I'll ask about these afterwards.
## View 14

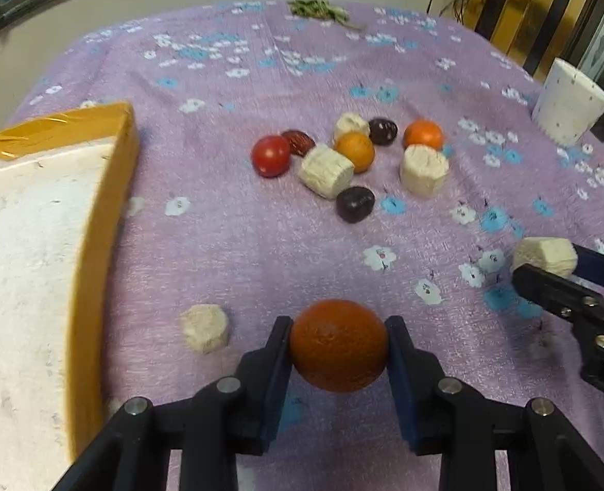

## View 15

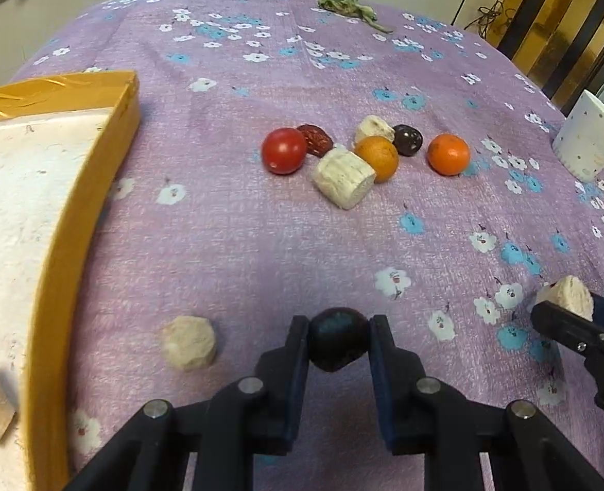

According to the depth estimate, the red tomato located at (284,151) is 19 centimeters from the camera.
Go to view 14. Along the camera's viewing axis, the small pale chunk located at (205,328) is 15 centimeters out.
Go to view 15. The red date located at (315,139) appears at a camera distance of 21 centimeters.
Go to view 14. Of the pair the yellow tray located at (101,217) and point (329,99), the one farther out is point (329,99).
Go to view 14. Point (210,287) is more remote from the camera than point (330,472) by 5 centimeters.
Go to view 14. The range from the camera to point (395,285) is 19 centimeters.
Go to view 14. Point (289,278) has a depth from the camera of 19 centimeters.
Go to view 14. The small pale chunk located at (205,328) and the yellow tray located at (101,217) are 9 centimeters apart.
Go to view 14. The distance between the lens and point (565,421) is 5 centimeters.
